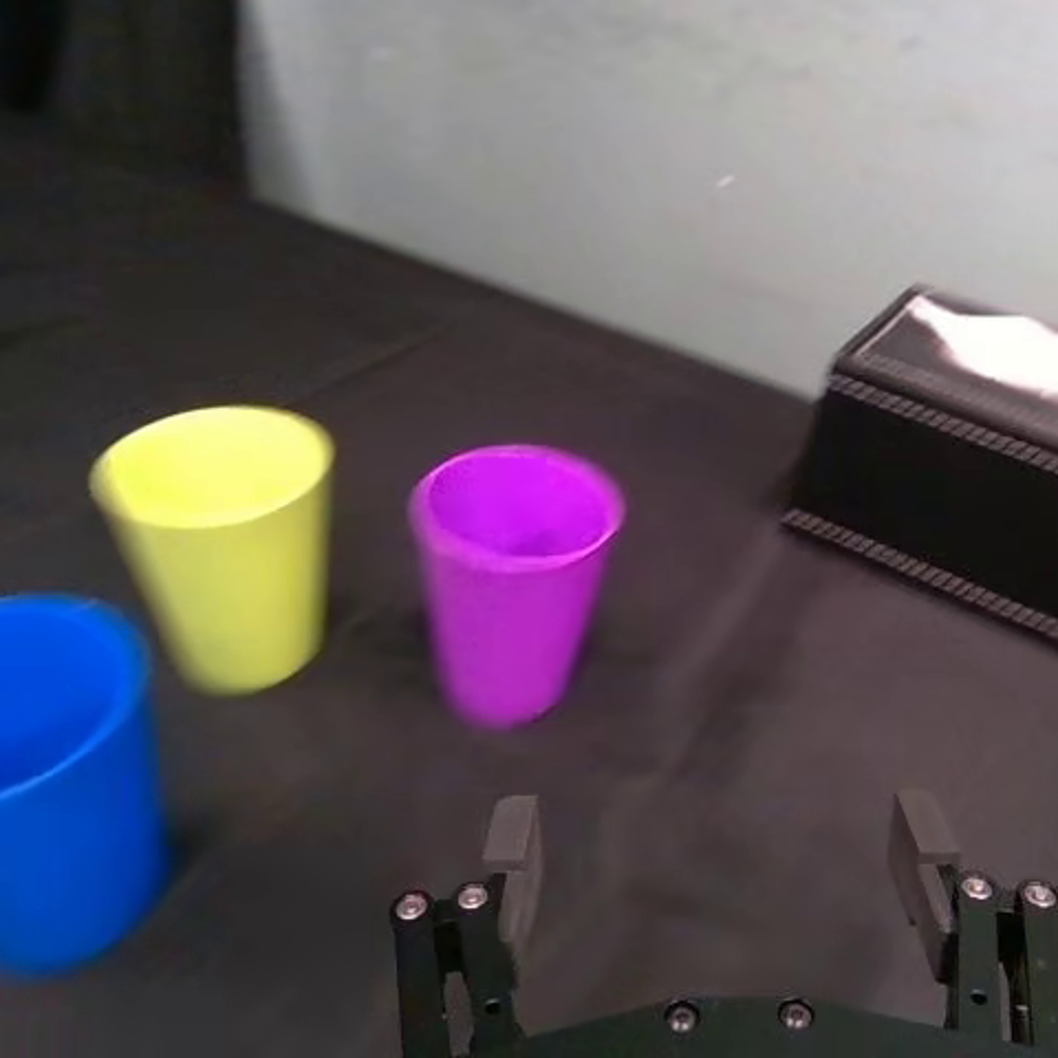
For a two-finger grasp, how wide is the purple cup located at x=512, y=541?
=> Something like 6.0 cm.
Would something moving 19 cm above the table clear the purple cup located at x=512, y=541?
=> Yep
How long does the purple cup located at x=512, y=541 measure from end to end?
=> Approximately 9.4 cm.
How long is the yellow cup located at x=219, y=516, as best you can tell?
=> I'd put the yellow cup located at x=219, y=516 at 9.4 cm.
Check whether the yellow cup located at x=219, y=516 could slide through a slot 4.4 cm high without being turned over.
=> Nope
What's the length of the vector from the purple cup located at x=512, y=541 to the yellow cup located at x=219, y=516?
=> Just about 10.3 cm.
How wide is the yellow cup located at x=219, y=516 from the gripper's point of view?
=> I'd estimate 6.3 cm.
